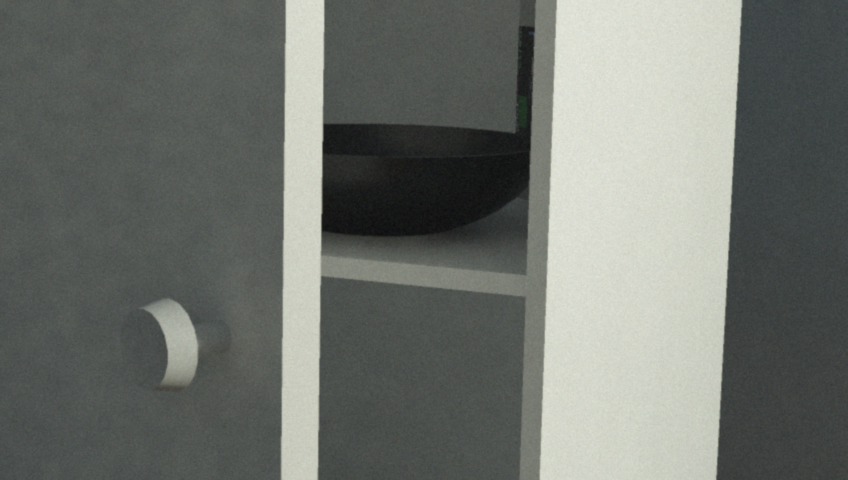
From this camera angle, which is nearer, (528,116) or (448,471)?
(528,116)

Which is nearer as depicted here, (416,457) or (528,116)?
(528,116)

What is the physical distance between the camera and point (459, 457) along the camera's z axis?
947 millimetres

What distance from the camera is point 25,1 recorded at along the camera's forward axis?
1.837ft

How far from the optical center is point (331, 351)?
96.9 centimetres

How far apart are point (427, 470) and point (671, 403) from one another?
0.713ft

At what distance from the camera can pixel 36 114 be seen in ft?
1.843

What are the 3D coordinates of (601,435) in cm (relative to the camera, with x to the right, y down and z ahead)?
(7.2, 7.9, 67.1)

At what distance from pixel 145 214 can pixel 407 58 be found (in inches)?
16.63

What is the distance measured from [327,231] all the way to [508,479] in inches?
12.16

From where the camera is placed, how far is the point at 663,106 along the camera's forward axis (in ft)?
2.361

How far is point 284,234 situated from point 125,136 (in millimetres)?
82

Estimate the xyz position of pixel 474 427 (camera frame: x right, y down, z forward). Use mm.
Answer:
(29, 107, 941)

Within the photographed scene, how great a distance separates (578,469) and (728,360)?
128.3 cm

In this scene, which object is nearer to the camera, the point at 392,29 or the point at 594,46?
the point at 594,46

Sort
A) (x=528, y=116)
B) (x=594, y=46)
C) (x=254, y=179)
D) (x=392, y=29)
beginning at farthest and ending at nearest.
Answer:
(x=392, y=29) → (x=528, y=116) → (x=594, y=46) → (x=254, y=179)

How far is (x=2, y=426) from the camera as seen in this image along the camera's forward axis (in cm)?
59.8

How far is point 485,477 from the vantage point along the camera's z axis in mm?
942

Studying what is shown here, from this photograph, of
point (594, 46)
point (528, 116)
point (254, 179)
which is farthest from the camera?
point (528, 116)

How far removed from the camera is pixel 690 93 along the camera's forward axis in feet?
2.506

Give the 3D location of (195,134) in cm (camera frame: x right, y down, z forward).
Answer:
(-6.9, -3.2, 49.8)

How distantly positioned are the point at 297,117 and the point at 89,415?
0.148 meters

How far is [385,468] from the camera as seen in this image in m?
0.966
